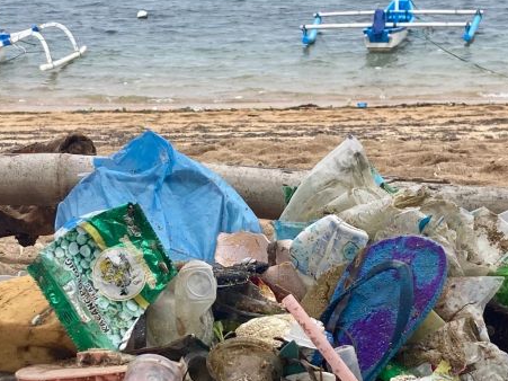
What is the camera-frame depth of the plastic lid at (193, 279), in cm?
248.7
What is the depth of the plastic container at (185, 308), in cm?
249.2
